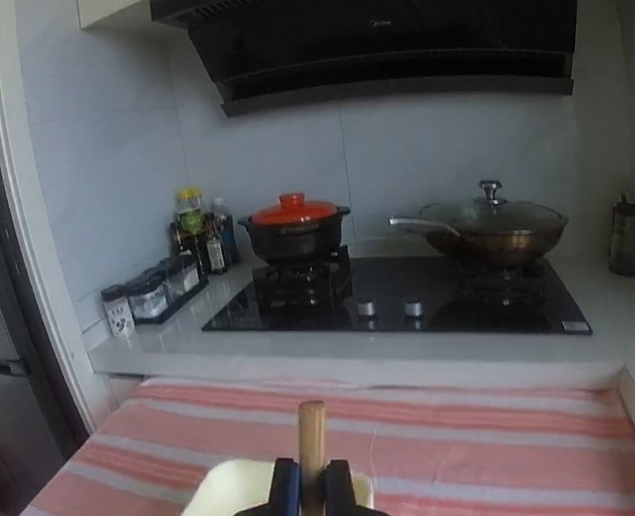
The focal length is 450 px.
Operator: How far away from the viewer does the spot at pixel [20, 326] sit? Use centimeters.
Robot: 80.7 centimeters
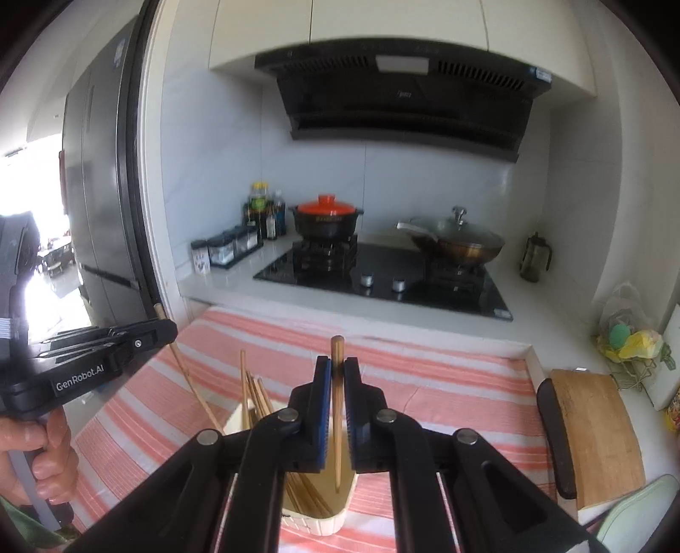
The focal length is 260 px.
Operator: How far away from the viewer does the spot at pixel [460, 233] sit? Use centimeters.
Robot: 66.0 centimeters
